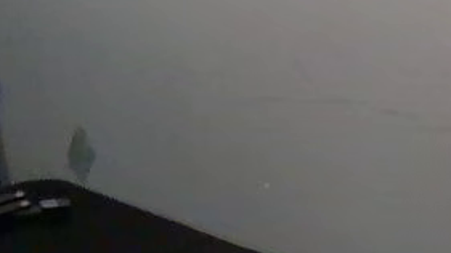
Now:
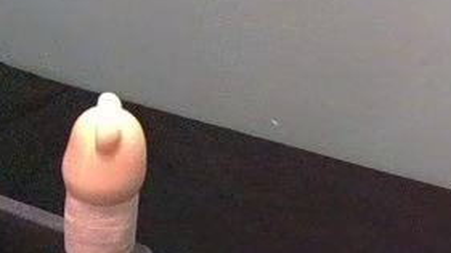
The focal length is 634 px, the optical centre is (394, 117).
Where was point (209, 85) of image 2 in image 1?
out of view
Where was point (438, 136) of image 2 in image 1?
out of view
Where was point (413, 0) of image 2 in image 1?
out of view
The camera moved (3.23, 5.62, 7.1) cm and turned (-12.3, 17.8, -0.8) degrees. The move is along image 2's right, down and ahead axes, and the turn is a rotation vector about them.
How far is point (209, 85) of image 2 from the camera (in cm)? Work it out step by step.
Match in image 1: out of view, so can't triangulate
Depth ≈ 47.4 cm
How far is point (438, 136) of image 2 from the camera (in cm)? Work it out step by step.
Match in image 1: out of view, so can't triangulate
Depth ≈ 43.6 cm
